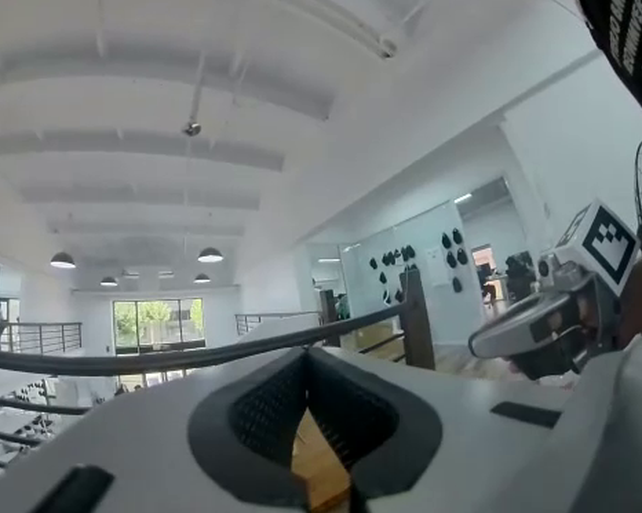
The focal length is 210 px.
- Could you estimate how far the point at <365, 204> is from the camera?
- It's 2.60m away.
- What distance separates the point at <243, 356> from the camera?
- It's 0.89m away.
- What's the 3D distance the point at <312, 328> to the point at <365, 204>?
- It's about 1.90m.
